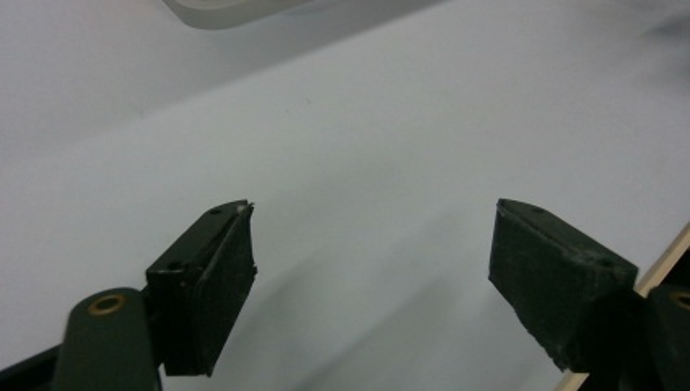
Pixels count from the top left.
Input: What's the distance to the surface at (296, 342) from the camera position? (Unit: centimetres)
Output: Approx. 10.8cm.
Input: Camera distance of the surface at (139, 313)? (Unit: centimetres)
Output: Approx. 6.0cm.
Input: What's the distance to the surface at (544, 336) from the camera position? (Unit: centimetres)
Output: Approx. 7.0cm.
